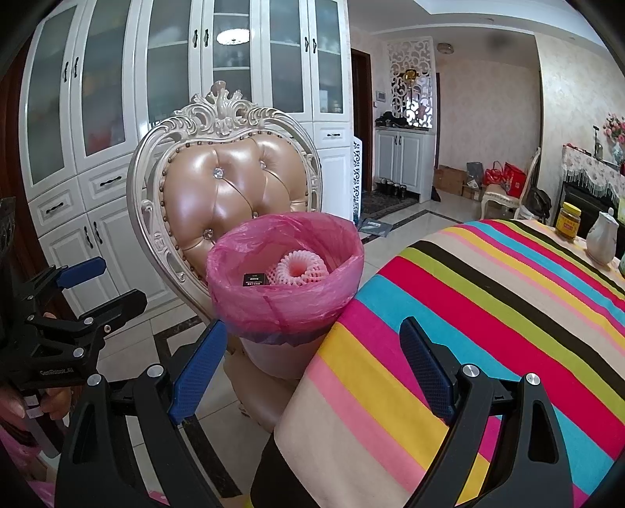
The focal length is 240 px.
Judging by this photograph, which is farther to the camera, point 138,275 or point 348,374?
point 138,275

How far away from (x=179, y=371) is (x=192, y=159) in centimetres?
47.6

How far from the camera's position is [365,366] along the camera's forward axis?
0.217 m

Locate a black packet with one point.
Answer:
(256,279)

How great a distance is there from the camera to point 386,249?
74.40 inches

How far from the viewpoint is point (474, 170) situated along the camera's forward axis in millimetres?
3023

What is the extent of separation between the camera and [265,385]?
46.1 cm

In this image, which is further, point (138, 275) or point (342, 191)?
point (342, 191)

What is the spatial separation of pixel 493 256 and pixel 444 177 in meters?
3.700

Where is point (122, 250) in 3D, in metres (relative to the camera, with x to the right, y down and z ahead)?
(-1.050, -0.045, 1.016)

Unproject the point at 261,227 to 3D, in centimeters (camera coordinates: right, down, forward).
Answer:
(-9.4, -5.6, 42.0)

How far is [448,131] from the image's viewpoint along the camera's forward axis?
3.135 metres

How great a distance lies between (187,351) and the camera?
0.082 m

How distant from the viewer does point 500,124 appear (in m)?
2.320

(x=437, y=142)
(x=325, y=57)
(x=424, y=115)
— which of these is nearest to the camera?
(x=325, y=57)

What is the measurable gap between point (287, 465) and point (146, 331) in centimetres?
142.7

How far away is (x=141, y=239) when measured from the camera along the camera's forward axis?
361 millimetres

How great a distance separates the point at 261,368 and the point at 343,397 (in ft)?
0.815
